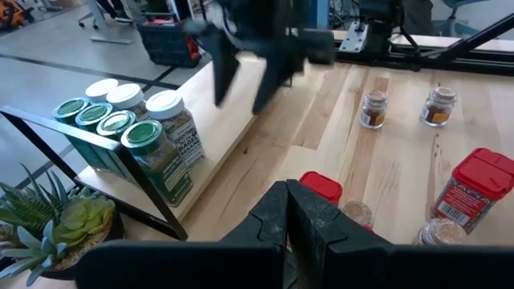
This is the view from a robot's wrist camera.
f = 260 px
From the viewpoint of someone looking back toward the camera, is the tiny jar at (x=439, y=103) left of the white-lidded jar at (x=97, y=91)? Yes.
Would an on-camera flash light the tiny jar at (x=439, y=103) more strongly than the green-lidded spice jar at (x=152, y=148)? No.
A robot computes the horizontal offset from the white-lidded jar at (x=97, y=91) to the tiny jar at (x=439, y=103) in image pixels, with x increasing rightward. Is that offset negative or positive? Positive.
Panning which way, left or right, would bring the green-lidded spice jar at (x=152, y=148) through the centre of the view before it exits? Left.
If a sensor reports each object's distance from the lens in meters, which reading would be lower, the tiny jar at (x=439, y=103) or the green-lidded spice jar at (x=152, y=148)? The green-lidded spice jar.
